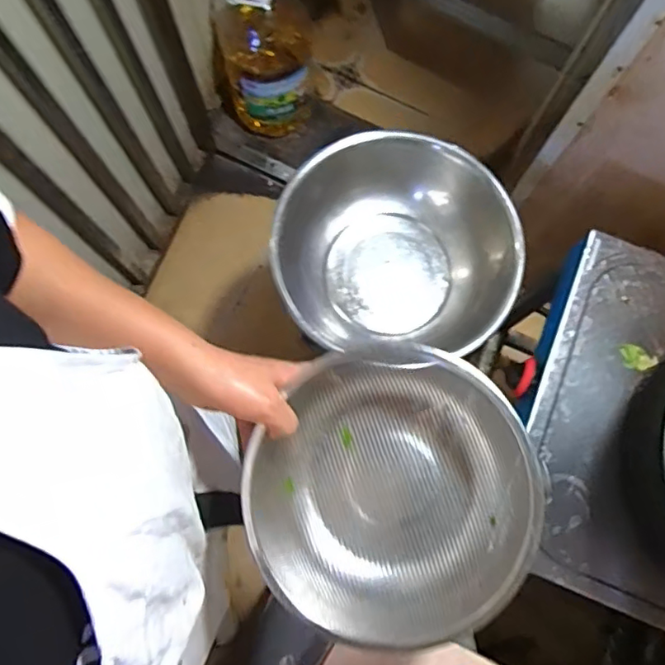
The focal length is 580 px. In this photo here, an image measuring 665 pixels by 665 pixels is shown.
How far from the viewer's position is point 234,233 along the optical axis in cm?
134.5

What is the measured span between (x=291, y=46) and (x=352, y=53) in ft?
0.892

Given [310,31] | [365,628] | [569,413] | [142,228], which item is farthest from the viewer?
[310,31]

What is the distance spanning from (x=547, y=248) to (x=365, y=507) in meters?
0.706

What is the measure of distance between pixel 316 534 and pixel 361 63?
1.327 meters

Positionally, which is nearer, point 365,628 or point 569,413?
point 365,628

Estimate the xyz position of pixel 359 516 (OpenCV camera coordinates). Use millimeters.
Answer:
(24, 161, 512)

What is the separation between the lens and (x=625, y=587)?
0.662m

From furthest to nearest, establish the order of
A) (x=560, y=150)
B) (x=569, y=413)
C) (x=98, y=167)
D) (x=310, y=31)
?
(x=310, y=31) > (x=98, y=167) > (x=560, y=150) > (x=569, y=413)

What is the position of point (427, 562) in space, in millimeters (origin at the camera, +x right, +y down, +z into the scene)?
(79, 189, 480)

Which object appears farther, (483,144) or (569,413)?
(483,144)

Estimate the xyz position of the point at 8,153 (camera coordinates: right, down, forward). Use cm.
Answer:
(-41.0, -22.7, 73.4)

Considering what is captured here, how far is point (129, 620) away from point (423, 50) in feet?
4.974

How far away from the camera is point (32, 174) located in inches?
31.03

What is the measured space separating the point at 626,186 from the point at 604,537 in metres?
0.512

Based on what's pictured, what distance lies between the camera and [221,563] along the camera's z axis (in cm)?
61.1

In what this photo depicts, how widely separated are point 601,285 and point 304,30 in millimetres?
997

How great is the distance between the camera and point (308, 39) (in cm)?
137.4

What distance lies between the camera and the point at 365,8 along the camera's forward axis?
155.6 centimetres

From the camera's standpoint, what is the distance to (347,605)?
452mm

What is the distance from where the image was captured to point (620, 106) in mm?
727

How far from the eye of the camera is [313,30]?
139.7cm

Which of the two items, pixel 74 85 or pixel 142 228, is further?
pixel 142 228
